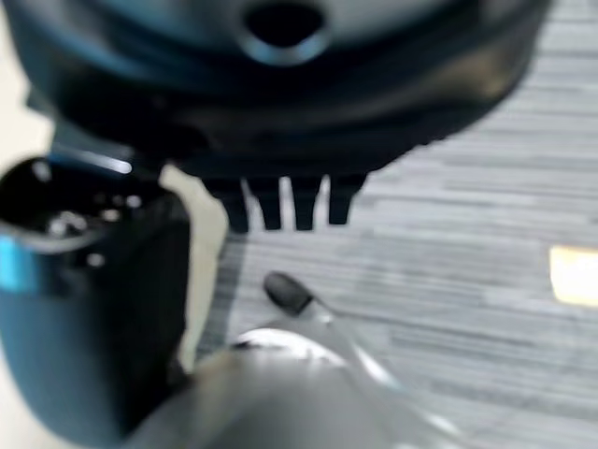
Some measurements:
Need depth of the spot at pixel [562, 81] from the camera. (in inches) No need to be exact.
approximately 26in
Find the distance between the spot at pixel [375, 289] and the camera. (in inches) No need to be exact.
approximately 25in
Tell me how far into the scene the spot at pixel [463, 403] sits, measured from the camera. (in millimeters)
approximately 528mm
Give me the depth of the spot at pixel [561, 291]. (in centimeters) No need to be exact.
approximately 55cm
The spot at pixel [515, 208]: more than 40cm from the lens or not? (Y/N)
Y
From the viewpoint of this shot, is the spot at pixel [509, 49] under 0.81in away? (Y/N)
N
